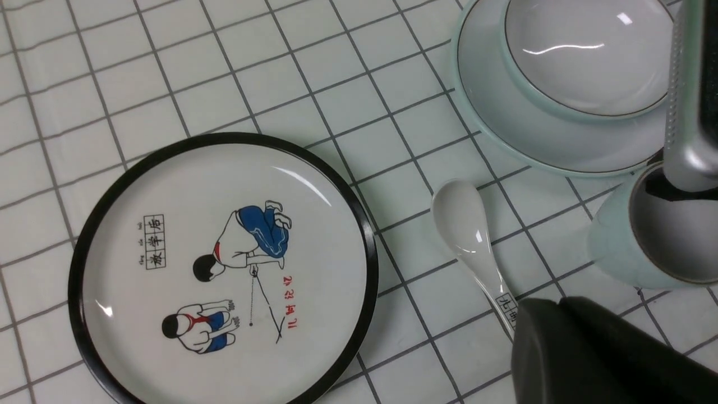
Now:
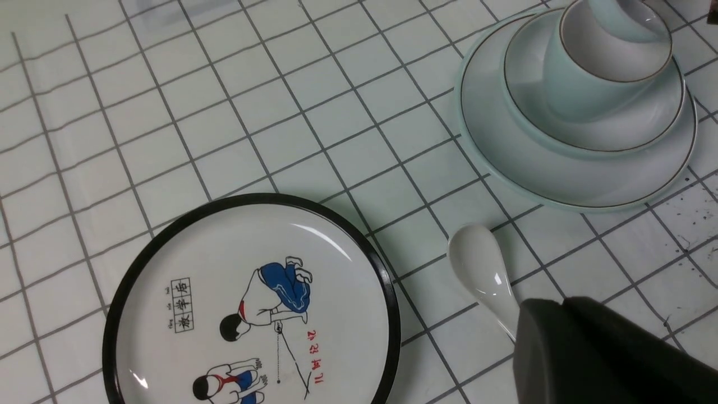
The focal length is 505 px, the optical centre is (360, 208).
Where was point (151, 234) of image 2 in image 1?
[125, 167]
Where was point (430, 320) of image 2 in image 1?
[408, 274]
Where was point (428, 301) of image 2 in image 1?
[407, 255]
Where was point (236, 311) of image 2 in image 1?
[211, 251]
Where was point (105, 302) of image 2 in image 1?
[73, 233]
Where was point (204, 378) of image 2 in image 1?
[174, 316]
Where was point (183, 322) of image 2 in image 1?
[154, 259]
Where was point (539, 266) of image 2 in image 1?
[521, 227]
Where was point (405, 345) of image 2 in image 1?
[381, 296]
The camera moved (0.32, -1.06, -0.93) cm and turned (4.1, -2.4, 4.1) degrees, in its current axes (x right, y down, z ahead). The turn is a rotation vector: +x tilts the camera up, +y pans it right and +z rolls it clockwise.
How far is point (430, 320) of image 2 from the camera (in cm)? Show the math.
Same point in image 1: (408, 274)
Lens distortion: small
With the camera's turn undone = (408, 274) rotated by (-4.1, 2.4, -4.1) degrees = (436, 307)
Disparity in y = 307 − 320 = -13 px
Pixels from centre = 307 − 208 = 99 px
Depth = (focal length × move down − pixels from centre × move ahead) / disparity = (505 × (-1.06) − 99 × (-0.93)) / (-13) = (-535.3 − (-92.07)) / (-13) = -443.23 / (-13) = 34.1 cm
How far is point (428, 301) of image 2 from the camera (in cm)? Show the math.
Same point in image 1: (407, 255)
Lens distortion: small
With the camera's turn undone = (407, 255) rotated by (-4.1, 2.4, -4.1) degrees = (434, 288)
Disparity in y = 288 − 301 = -13 px
Pixels from centre = 288 − 208 = 80 px
Depth = (focal length × move down − pixels from centre × move ahead) / disparity = (505 × (-1.06) − 80 × (-0.93)) / (-13) = (-535.3 − (-74.4)) / (-13) = -460.9 / (-13) = 35.5 cm
